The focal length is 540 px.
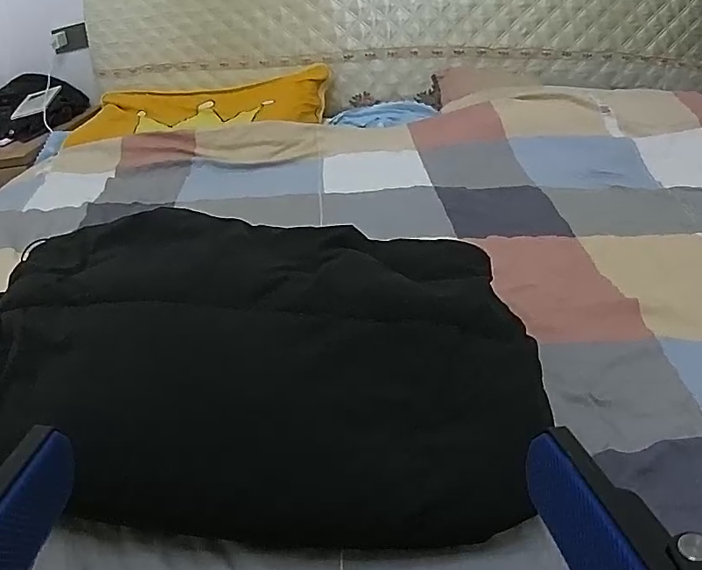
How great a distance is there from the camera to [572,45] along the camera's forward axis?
3.784ft

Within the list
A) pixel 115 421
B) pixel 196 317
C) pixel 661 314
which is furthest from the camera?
pixel 661 314

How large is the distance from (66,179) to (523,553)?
3.572 ft

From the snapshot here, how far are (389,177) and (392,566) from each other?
0.699m

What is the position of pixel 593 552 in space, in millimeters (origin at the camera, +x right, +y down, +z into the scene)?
(46, 49, 83)

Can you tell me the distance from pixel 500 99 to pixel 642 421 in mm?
779

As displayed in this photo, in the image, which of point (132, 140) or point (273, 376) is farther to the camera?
point (132, 140)

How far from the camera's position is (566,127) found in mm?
962

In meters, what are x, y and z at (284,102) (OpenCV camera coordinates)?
(-0.142, -0.406, 1.141)

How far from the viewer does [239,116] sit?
1079mm

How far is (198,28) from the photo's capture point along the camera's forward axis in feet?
4.125

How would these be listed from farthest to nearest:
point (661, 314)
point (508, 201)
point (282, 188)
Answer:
point (282, 188)
point (508, 201)
point (661, 314)

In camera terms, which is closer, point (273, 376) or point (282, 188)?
point (273, 376)

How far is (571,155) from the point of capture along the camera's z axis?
3.013ft

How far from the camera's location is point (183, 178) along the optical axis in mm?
985

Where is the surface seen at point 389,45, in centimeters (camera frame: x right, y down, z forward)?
(10.5, -58.7, 123.7)

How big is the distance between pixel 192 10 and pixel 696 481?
1.423 metres

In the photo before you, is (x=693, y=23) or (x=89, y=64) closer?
(x=693, y=23)

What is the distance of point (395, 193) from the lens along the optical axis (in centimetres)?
88.0

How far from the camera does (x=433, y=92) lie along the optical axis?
1.261m

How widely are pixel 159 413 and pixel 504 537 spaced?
0.266m

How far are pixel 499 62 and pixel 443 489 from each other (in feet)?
3.729

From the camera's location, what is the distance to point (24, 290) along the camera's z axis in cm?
41.1
